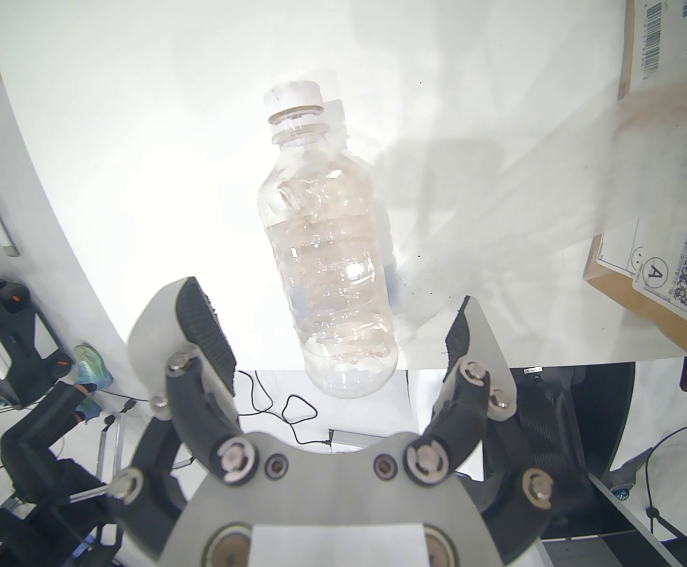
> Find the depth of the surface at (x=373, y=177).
~168mm
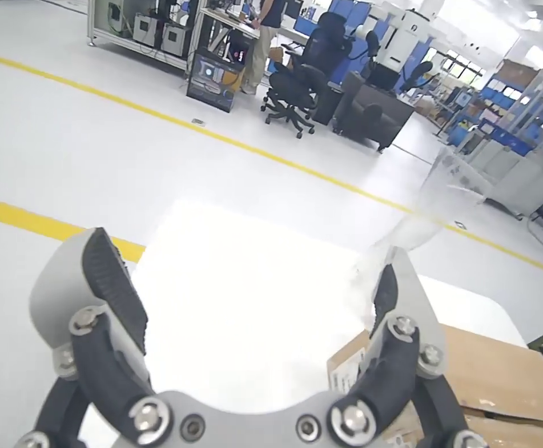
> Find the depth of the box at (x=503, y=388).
~336mm
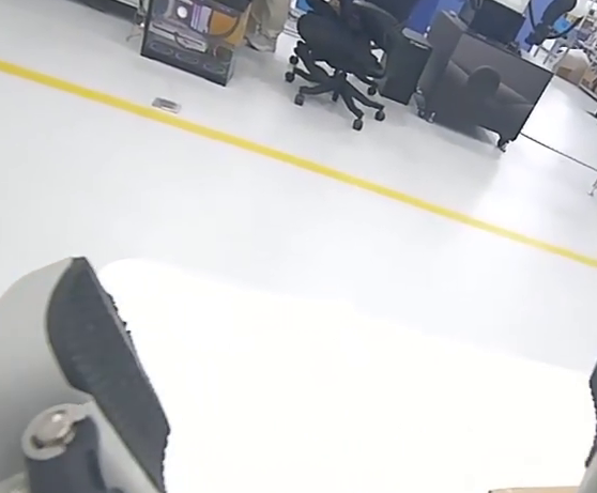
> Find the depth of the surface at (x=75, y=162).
~1922mm
